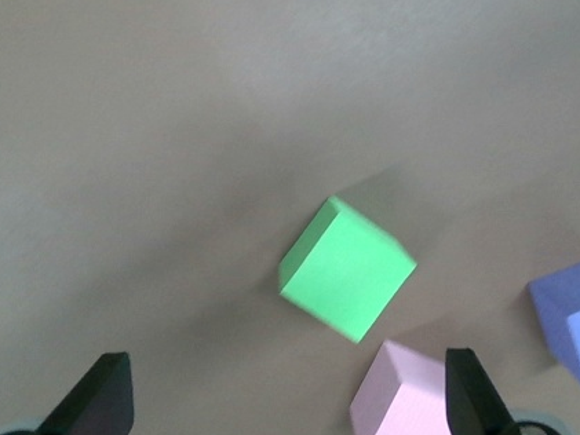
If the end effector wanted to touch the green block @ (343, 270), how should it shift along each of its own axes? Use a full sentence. In the tool frame, the offset from the fingertips to the green block @ (343, 270) is 1.0 inches right, 0.9 inches down and 6.4 inches forward.
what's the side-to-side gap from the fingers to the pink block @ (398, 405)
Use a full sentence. The side-to-side move that centers the gripper on the pink block @ (398, 405) is 2.4 inches right.
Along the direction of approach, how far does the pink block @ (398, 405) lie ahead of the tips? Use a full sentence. The forward distance from the fingertips along the tool axis to the pink block @ (398, 405) is 6.5 inches.
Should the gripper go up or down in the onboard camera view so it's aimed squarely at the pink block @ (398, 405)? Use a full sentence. Going by the hand-eye camera, the hand must shift toward the pink block @ (398, 405) down.
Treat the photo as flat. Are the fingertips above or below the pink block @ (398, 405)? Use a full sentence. In the photo, the fingertips are above the pink block @ (398, 405).
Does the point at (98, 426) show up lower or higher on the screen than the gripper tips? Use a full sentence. The point at (98, 426) is lower in the picture.
